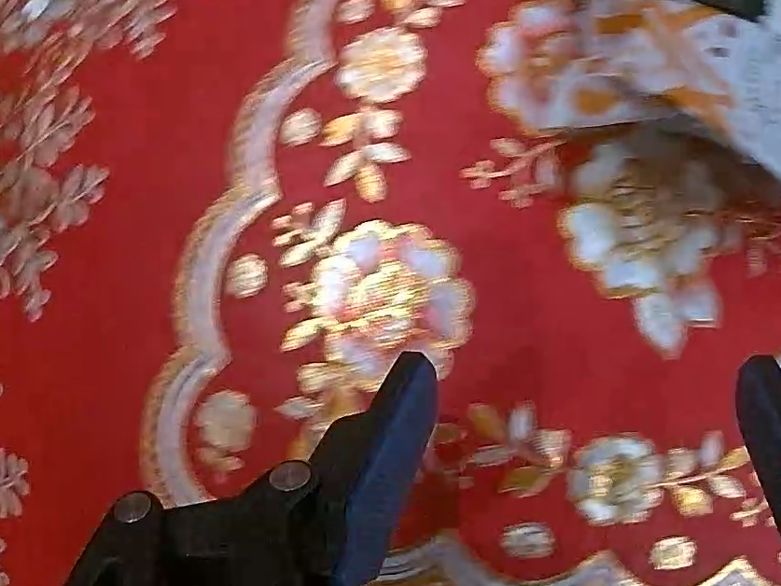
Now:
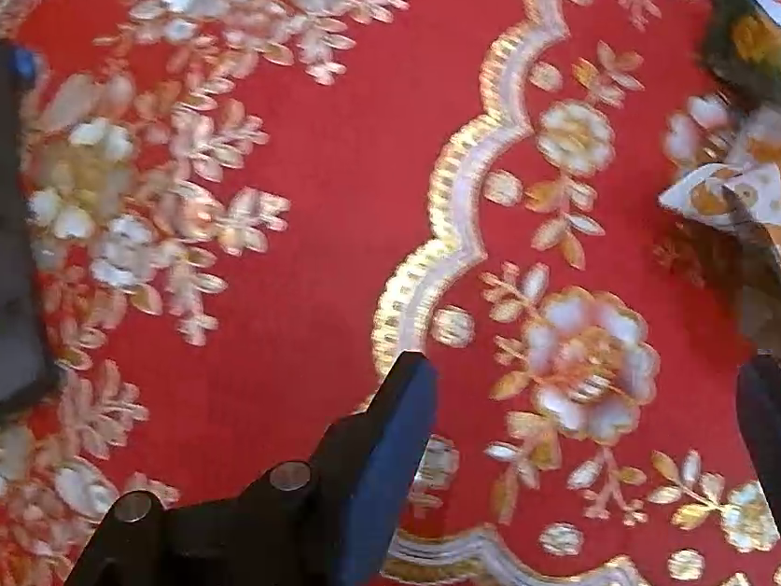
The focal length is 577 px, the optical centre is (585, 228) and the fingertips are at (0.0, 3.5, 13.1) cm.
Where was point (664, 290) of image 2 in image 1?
[479, 214]
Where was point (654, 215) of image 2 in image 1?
[469, 133]
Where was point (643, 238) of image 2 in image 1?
[456, 160]
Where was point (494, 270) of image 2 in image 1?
[287, 212]
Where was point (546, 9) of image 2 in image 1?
out of view
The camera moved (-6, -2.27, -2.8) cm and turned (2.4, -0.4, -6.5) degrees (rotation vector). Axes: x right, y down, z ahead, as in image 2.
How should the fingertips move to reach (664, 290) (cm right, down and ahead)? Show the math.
Same point in image 1: (479, 214)
Lens distortion: small
Corrected for the turn = (479, 214) rotated by (-2.4, 0.4, 6.5) degrees = (484, 226)
Shift in x = 484 - 664 = -180 px
Pixels from centre = 484 - 585 = -101 px
Depth = (focal length · move right - pixels from centre · move ahead) / shift = (577 · (-6) - (-101) · (-2.8)) / (-180) = (-3462 - 282.8) / (-180) = -3744.8 / (-180) = 20.8 cm
Right of the camera = (x - centre x) · depth / focal length = (664 - 585) · 20.8 / 577 = 2.8 cm
Down from the camera = (y - centre y) · depth / focal length = (290 - 228) · 20.8 / 577 = 2.2 cm
From the fingertips = (right, down, depth) - fingertips = (2.8, 2.2, 20.8) - (0.0, 3.5, 13.1) = (2.8, -1.3, 7.7) cm
Would the fingertips close on that exact spot? no
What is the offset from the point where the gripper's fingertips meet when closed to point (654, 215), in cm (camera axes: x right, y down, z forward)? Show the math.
Same point in image 1: (469, 133)
Lens distortion: small
Corrected for the turn = (469, 133) rotated by (-2.4, 0.4, 6.5) degrees = (484, 146)
Shift in x = 484 - 654 = -170 px
Pixels from centre = 484 - 585 = -101 px
Depth = (focal length · move right - pixels from centre · move ahead) / shift = (577 · (-6) - (-101) · (-2.8)) / (-170) = (-3462 - 282.8) / (-170) = -3744.8 / (-170) = 22.0 cm
Right of the camera = (x - centre x) · depth / focal length = (654 - 585) · 22.0 / 577 = 2.6 cm
Down from the camera = (y - centre y) · depth / focal length = (215 - 228) · 22.0 / 577 = -0.5 cm
From the fingertips = (right, down, depth) - fingertips = (2.6, -0.5, 22.0) - (0.0, 3.5, 13.1) = (2.6, -4.0, 8.9) cm
Would the fingertips close on that exact spot? no
